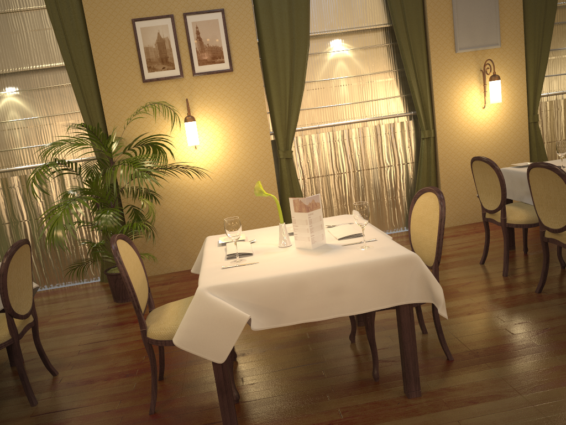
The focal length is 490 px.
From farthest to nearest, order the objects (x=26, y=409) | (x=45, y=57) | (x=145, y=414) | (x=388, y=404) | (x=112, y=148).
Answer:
1. (x=45, y=57)
2. (x=112, y=148)
3. (x=26, y=409)
4. (x=145, y=414)
5. (x=388, y=404)

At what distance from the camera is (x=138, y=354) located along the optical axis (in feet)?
11.0

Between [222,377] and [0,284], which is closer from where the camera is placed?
[222,377]

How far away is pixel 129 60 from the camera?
4.93 meters

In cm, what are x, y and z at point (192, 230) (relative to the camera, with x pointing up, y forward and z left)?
(-19, 529, 97)

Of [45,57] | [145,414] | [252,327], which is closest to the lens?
[252,327]

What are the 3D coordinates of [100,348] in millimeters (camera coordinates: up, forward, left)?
(-988, 3570, 1330)

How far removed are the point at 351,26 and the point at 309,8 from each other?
1.65 feet

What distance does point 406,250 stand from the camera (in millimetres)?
2304

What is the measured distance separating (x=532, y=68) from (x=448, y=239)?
2.18 meters

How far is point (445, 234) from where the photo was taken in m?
5.34

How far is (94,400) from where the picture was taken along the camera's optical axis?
9.30 ft

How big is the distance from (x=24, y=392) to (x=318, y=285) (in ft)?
6.93

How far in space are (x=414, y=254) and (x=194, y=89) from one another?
3492 millimetres

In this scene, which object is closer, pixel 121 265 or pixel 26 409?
pixel 121 265

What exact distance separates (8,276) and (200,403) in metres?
1.30

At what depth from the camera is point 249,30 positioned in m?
5.03

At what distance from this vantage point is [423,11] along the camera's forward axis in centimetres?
529

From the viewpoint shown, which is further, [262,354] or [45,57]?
[45,57]

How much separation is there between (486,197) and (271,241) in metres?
2.10

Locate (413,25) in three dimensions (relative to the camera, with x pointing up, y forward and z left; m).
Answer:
(2.00, 5.23, -1.39)

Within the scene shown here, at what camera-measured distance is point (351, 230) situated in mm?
2764

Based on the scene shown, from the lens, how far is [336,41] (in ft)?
17.6
